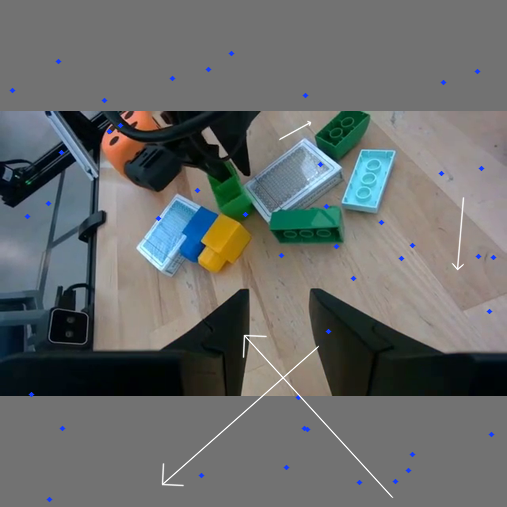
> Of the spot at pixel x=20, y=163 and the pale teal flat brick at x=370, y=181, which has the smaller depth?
The pale teal flat brick at x=370, y=181.
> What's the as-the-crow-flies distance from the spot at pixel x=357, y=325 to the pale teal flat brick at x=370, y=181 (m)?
Approx. 0.209 m.
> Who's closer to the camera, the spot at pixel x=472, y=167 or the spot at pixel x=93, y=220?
The spot at pixel x=472, y=167.
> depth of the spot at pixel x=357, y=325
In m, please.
Approx. 0.071 m.
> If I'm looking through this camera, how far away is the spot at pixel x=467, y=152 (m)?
Approx. 0.222 m.
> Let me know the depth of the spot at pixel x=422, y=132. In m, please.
Approx. 0.247 m.
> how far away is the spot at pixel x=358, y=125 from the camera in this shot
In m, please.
Approx. 0.255 m.
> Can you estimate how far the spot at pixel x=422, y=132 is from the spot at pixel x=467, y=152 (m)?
Approx. 0.045 m.
